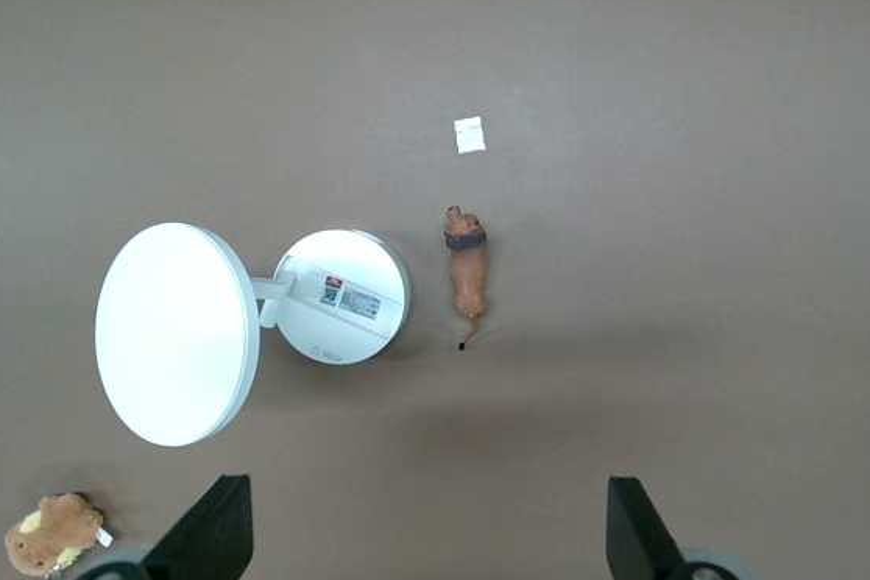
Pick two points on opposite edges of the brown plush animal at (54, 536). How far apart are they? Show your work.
Actual size ≈ 5.8 cm
Edges: (32, 513), (75, 558)
Size in pixels = √((75 - 32)² + (558 - 513)²) = 62 px
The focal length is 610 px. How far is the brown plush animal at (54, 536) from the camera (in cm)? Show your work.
Depth = focal length · actual size / size in pixels = 610 · 5.8 / 62 = 57.1 cm
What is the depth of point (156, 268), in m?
0.320
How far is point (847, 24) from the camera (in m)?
0.511
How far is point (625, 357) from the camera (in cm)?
54.4
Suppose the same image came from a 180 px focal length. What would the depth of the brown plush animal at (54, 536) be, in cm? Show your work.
Depth = focal length · actual size / size in pixels = 180 · 5.8 / 62 = 16.8 cm
